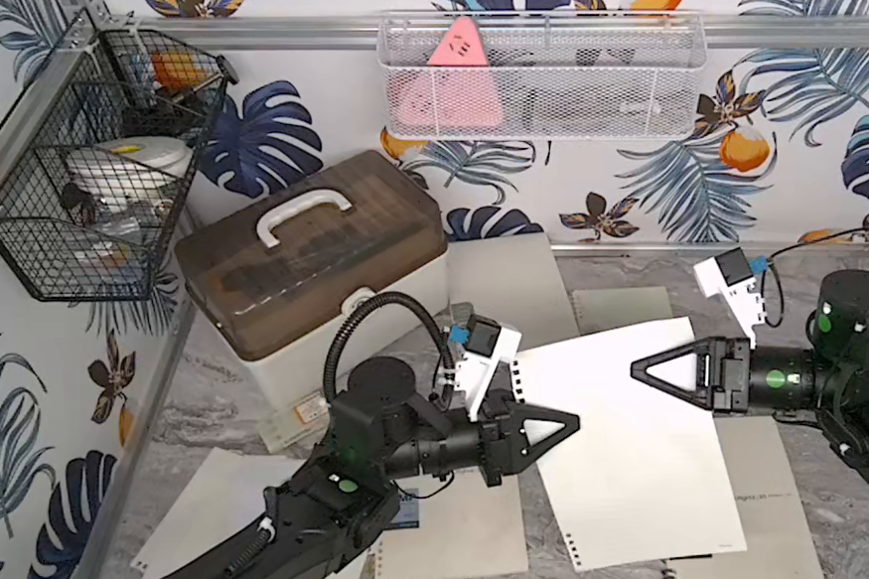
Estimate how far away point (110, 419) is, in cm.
102.5
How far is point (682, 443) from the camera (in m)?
0.683
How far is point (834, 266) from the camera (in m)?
1.220
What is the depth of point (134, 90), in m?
1.002
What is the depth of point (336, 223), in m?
0.976
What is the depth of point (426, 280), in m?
1.032
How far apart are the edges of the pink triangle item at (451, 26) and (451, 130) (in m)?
0.123
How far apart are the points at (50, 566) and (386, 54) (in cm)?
74.9
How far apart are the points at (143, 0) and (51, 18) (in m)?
0.108
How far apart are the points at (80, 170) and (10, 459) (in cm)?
32.7
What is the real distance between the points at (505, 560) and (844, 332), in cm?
49.6
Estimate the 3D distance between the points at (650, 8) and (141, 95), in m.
0.691
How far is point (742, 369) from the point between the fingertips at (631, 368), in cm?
10.7
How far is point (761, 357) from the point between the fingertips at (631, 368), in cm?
11.6
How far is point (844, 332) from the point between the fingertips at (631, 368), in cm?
18.6
